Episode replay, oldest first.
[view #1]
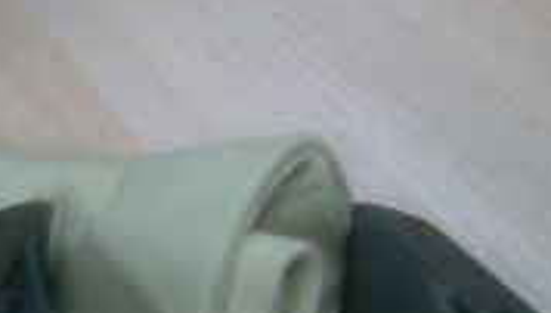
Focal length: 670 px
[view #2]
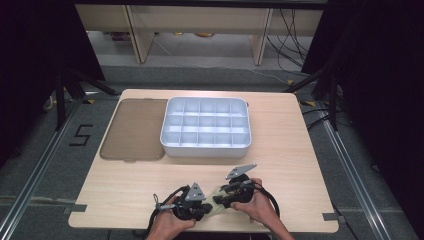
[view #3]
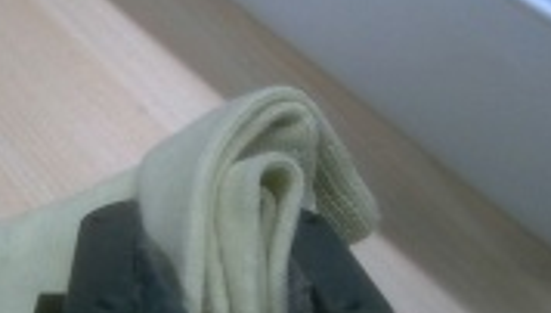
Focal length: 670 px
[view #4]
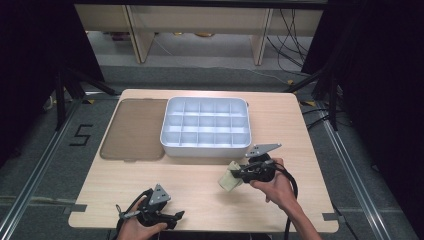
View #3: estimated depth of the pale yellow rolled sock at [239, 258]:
9.0 cm.
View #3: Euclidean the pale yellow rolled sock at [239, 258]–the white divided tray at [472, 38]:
10.2 cm.
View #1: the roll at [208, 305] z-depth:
7.8 cm.
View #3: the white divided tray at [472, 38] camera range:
17.0 cm.
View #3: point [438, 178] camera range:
22.2 cm.
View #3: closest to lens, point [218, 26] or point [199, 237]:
Point [199, 237].
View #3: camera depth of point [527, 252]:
21.0 cm.
